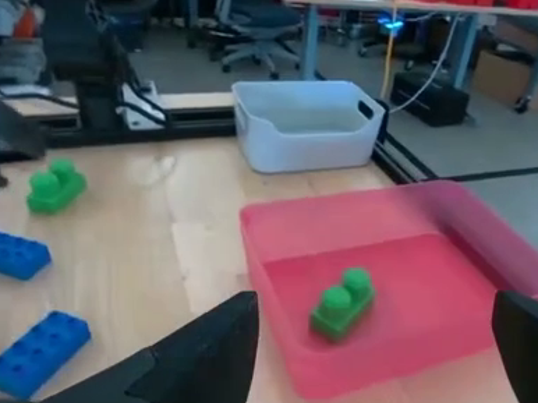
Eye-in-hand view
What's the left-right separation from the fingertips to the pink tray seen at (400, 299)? Right 5.4 cm
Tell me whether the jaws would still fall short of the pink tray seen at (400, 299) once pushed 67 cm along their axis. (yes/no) No
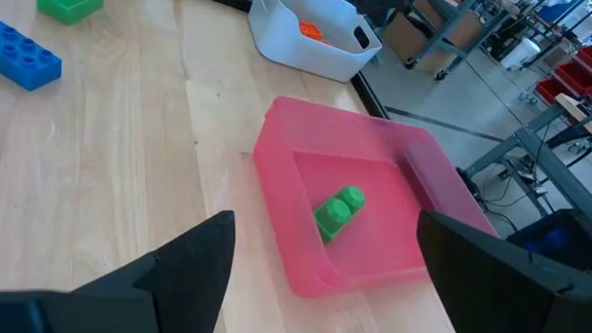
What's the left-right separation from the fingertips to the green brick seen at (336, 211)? Right 2.8 cm
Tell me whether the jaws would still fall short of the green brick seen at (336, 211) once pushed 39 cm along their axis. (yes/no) No
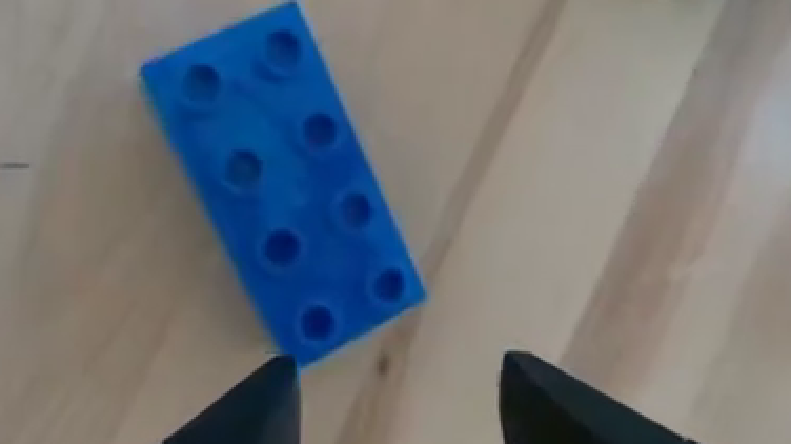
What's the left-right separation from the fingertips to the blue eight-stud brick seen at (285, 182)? Left 2.0 cm
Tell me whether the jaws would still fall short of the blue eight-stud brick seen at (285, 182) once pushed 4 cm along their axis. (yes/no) No
